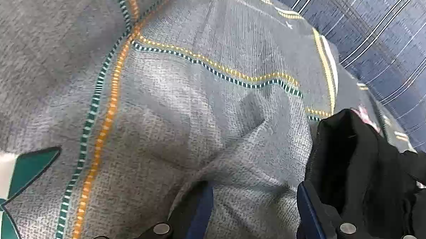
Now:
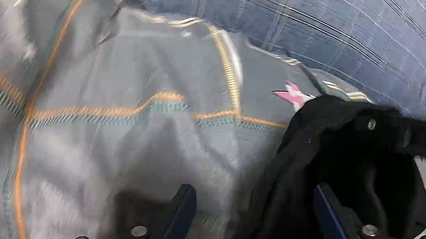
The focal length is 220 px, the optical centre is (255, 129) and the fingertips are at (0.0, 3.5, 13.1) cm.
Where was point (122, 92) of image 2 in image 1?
[237, 55]
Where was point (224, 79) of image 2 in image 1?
[324, 83]
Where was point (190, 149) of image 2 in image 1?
[300, 135]
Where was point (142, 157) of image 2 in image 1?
[260, 126]
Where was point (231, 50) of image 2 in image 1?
[330, 58]
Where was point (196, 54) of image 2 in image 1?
[299, 49]
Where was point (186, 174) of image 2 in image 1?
[295, 156]
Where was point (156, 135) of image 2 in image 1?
[276, 111]
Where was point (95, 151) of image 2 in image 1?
[211, 101]
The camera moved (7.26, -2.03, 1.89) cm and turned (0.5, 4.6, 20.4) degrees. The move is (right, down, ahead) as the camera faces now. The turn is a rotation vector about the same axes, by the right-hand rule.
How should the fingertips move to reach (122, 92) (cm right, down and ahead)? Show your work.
Match in image 1: (237, 55)
Lens distortion: too large to triangulate
Estimated depth: about 18.0 cm
Right of the camera: about -12.7 cm
Down from the camera: about -3.6 cm
From the fingertips = (right, down, depth) - fingertips = (-12.7, -3.6, 18.0) - (0.0, 3.5, 13.1) = (-12.7, -7.1, 4.9) cm
Would the fingertips close on that exact spot? no
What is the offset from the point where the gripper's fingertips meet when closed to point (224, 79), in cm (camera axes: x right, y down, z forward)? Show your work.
Match in image 1: (324, 83)
Lens distortion: small
Without the rotation = (324, 83) rotated by (-0.5, -4.6, -20.4) degrees = (286, 68)
Shift in x = 286 - 224 = 62 px
Pixels from centre = 286 - 255 = 31 px
Depth = (focal length * move right - pixels from centre * move ahead) / shift = (220 * 7.26 - 31 * 1.89) / 62 = (1597.2 - 58.59) / 62 = 1538.61 / 62 = 24.8 cm
Right of the camera: about -3.6 cm
Down from the camera: about -5.8 cm
From the fingertips = (right, down, depth) - fingertips = (-3.6, -5.8, 24.8) - (0.0, 3.5, 13.1) = (-3.6, -9.3, 11.7) cm
Would the fingertips close on that exact spot? no
